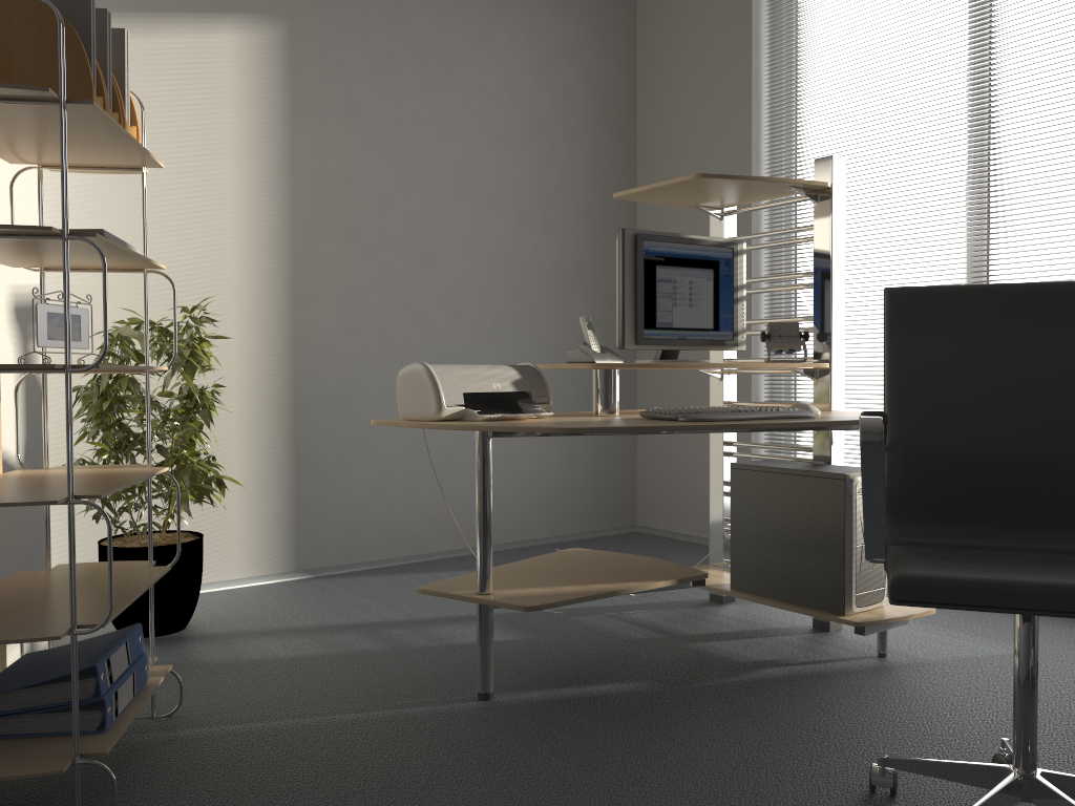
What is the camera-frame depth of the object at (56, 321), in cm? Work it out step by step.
Edges: (33, 288), (102, 359)
Actual size across the view: about 21.3 cm
Size in the image = sqrt((102 - 33)^2 + (359 - 288)^2) = 99 px
Focal length: about 930 px
Depth = focal length * actual size / size in the image = 930 * 21.3 / 99 = 200.1 cm
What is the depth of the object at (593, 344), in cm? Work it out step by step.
Edges: (566, 360), (623, 360)
Actual size across the view: about 17.5 cm
Size in the image = 623 - 566 = 57 px
Depth = focal length * actual size / size in the image = 930 * 17.5 / 57 = 285.5 cm
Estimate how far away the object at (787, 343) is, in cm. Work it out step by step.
Edges: (759, 337), (809, 337)
Actual size across the view: about 16.3 cm
Size in the image = 809 - 759 = 50 px
Depth = focal length * actual size / size in the image = 930 * 16.3 / 50 = 303.2 cm
